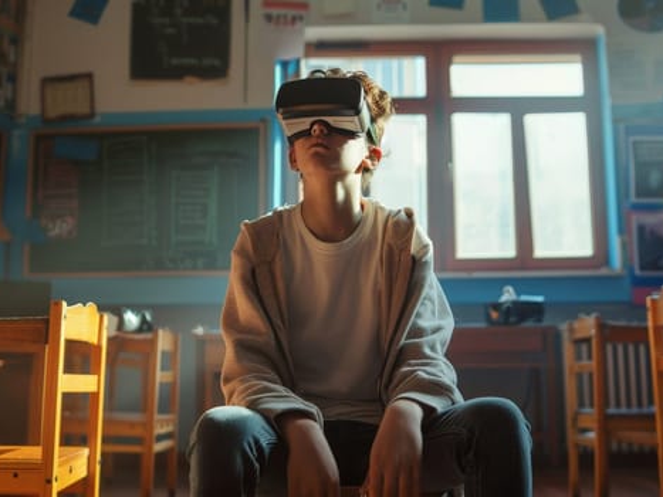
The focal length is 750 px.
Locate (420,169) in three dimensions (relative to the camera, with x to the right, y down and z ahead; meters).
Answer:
(0.50, -0.44, 4.23)

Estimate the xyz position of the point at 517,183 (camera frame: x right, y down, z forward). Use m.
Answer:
(1.03, -0.36, 4.18)

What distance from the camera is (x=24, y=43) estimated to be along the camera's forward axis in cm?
412

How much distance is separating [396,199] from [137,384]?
5.64ft

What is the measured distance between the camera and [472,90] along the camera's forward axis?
4258 mm

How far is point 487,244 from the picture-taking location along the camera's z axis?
165 inches

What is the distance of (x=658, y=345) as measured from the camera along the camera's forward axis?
198 centimetres

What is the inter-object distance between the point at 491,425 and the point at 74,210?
11.6 ft

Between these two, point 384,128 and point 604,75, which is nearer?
point 384,128

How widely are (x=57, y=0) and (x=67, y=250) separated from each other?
4.61 ft

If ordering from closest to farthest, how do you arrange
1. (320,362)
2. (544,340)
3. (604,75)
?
(320,362) < (544,340) < (604,75)

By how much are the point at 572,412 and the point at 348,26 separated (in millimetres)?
2349

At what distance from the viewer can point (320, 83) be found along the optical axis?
3.70 ft

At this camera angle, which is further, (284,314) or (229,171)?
(229,171)

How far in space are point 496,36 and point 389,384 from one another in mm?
3536

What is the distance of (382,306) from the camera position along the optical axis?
117 centimetres

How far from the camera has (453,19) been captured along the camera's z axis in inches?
162

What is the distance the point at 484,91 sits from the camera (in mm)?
4250

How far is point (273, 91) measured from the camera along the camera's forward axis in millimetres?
4073

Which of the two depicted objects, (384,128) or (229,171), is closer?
(384,128)

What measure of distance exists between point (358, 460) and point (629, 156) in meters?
3.41

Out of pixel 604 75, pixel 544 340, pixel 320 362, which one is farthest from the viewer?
pixel 604 75

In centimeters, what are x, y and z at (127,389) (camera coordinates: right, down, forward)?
(-107, 74, 394)
